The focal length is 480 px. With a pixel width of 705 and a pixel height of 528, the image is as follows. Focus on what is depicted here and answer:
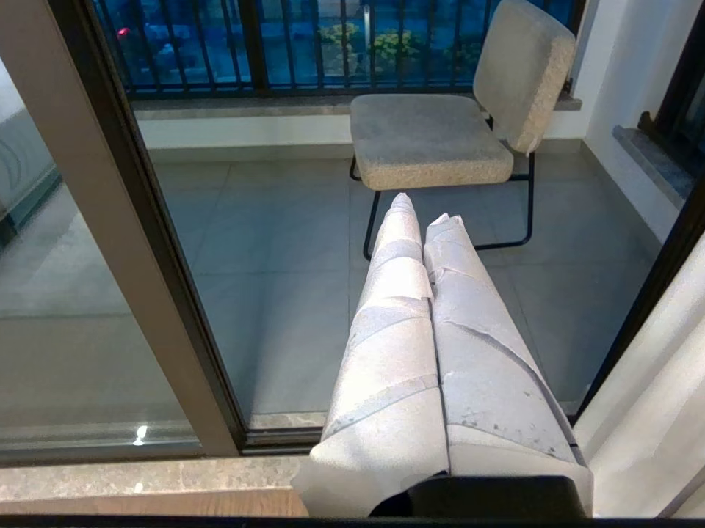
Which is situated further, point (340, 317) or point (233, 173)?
point (233, 173)

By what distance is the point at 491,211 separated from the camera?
185.6 cm

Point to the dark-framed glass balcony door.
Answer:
(131, 221)

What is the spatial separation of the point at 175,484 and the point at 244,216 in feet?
3.446

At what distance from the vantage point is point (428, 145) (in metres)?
1.582

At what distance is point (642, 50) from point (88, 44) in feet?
6.302

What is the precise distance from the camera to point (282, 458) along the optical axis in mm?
1151

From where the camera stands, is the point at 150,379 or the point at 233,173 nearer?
the point at 150,379

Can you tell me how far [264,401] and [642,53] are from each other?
72.28 inches

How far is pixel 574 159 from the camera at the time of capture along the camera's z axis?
6.847 feet

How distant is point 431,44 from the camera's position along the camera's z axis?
82.27 inches

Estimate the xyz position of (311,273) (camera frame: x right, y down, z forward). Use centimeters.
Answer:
(-13.9, 3.5, 166.8)

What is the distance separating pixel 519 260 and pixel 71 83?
146.1 cm

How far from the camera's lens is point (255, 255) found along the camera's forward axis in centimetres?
174.3

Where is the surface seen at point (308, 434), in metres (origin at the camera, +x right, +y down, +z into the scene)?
(-0.109, 0.427, 1.190)

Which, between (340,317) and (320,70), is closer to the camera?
(340,317)

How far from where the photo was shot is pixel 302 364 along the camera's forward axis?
4.611 feet

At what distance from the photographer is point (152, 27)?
6.683 ft
